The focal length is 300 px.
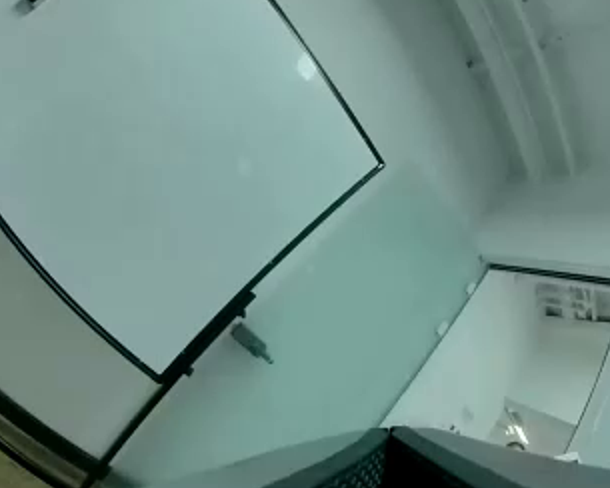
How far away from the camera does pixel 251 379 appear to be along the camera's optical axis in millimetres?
1382

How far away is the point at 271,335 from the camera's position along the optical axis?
56.11 inches

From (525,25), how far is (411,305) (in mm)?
2126

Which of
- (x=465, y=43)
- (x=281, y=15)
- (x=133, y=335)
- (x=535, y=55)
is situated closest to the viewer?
(x=133, y=335)

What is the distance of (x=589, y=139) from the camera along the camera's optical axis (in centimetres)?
173.0

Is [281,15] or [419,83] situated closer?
[281,15]

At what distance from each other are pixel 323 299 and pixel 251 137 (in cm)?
90.5

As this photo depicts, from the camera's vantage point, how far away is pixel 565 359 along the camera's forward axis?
2437mm

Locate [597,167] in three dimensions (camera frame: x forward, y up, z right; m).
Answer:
(1.754, 0.747, 2.316)

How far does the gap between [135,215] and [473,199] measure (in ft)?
7.471

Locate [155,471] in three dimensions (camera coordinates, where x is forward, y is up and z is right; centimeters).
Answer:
(120.5, -103.8, -78.5)

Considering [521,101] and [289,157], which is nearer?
[289,157]

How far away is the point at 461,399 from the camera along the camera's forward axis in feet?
7.204

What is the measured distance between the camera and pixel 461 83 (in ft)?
6.986

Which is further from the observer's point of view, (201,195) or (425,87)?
(425,87)

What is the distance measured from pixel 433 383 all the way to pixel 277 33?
2234 mm

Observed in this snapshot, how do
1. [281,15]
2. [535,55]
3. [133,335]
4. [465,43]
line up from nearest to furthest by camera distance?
[133,335]
[281,15]
[535,55]
[465,43]

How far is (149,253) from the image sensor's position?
2.468 ft

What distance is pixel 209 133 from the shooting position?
806 millimetres

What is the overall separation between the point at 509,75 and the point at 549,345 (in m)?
3.000

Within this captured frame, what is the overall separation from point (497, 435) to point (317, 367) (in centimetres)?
283.7

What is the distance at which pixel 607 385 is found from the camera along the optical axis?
2.546ft

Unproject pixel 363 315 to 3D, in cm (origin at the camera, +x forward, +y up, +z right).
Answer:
(157.3, -38.1, 30.4)
